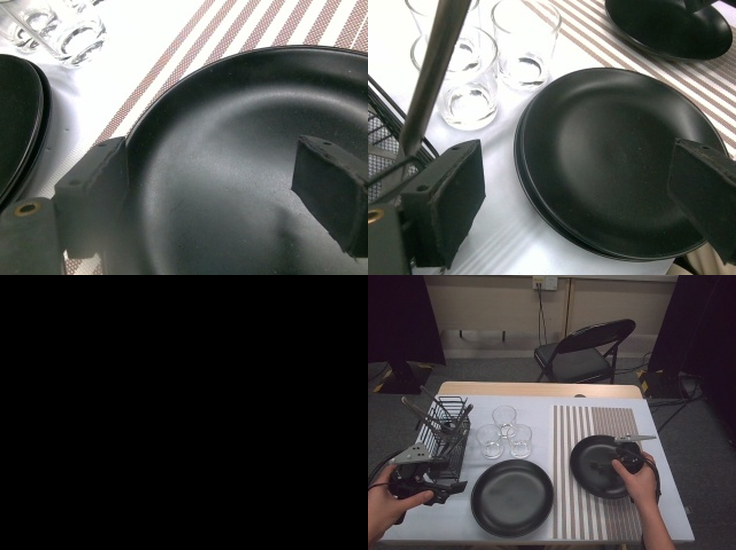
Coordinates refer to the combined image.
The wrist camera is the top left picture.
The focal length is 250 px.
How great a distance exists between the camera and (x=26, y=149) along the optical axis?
0.595 ft

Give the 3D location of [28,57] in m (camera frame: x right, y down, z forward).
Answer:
(-0.187, -0.096, 0.302)

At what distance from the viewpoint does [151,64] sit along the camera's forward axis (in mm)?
238

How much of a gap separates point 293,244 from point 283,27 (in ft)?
0.579

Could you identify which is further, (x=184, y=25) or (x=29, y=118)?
(x=184, y=25)

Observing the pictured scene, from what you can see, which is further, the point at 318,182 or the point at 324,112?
the point at 324,112

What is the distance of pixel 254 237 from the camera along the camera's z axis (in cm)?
14.1

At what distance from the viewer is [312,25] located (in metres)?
0.208

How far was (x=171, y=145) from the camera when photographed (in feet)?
0.581

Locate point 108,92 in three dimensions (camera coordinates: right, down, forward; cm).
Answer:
(-7.1, -4.3, 23.7)

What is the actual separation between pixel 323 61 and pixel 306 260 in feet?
0.407

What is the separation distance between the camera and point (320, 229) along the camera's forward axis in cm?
13.4

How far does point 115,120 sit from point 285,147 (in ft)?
0.458

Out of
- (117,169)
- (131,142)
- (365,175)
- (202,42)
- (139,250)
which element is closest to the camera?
(365,175)

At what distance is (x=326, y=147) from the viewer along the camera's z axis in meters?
0.088

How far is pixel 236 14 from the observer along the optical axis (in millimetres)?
239

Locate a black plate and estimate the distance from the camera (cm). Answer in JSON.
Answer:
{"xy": [291, 114], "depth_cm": 16.7}
